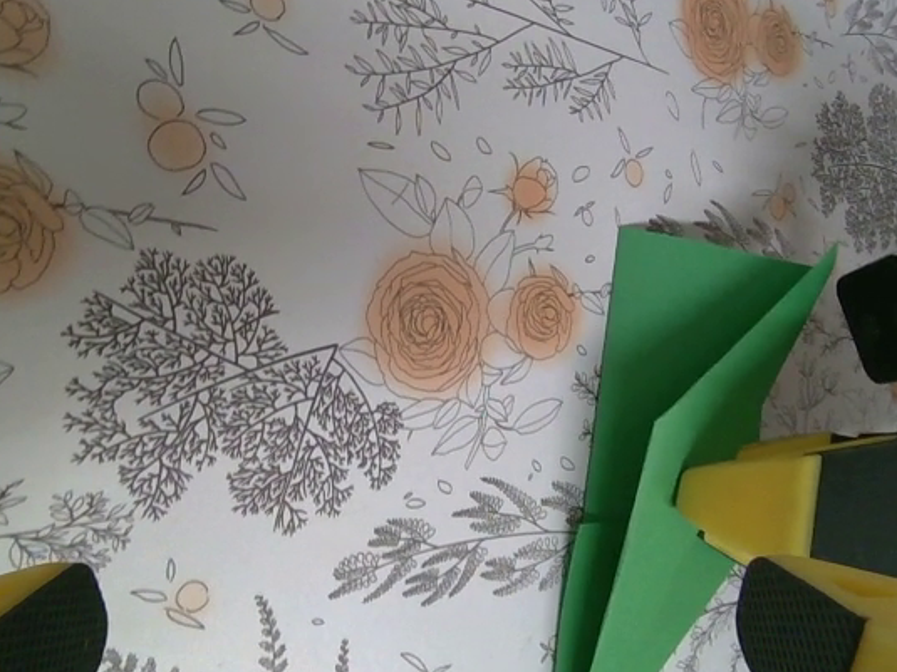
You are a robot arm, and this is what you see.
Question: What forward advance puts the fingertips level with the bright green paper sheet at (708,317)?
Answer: The remaining forward travel before the fingers are even with the bright green paper sheet is 152 mm.

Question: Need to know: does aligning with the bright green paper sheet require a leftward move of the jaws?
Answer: No.

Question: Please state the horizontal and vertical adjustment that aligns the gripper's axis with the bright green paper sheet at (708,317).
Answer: To center the bright green paper sheet at (708,317) on the tool axis, the gripper moves 109 mm to the right and 22 mm down.

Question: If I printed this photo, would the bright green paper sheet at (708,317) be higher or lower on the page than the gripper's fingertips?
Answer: In the photo, the bright green paper sheet at (708,317) appears higher than the gripper's fingertips.

